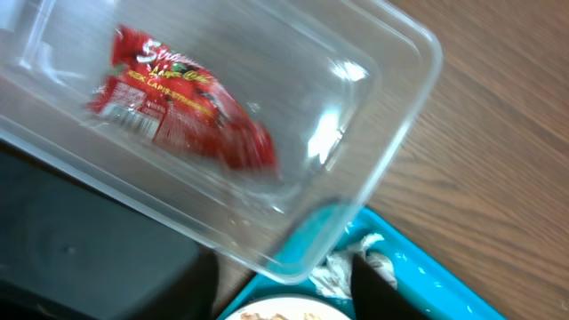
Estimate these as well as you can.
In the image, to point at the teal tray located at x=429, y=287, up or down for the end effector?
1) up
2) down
2) down
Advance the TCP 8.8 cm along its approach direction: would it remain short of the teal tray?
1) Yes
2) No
1) Yes
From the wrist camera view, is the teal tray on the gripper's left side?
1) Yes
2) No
2) No
